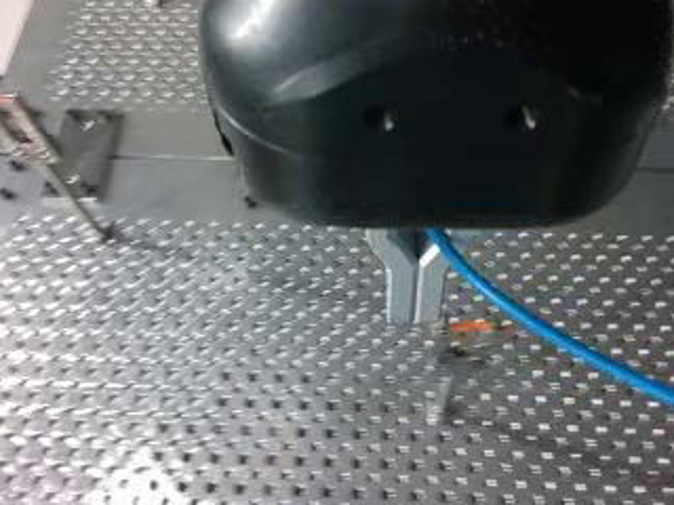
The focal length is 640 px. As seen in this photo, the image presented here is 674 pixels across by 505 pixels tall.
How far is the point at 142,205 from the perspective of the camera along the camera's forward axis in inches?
22.04

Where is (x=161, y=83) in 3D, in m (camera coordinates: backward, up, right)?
(-0.625, 0.162, -0.167)

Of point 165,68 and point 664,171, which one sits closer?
point 664,171

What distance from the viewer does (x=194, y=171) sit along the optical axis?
57.4 centimetres

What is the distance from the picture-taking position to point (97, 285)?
52.5 cm

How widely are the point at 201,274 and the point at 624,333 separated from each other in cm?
33.4

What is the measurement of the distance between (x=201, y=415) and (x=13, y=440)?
0.440 ft

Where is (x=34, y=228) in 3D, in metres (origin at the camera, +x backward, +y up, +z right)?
(-0.555, 0.020, -0.255)

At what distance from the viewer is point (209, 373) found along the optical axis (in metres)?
0.484

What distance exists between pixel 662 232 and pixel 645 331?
0.093 metres

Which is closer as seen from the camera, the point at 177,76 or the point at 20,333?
the point at 20,333

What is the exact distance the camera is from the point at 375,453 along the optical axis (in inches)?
17.59

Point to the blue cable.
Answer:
[588, 358]

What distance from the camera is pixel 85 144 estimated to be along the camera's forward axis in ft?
1.934

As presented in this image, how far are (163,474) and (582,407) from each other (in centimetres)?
30.1

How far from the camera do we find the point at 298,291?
51.2 cm

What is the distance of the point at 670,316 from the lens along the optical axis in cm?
48.1

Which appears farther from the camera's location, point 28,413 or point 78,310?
point 78,310
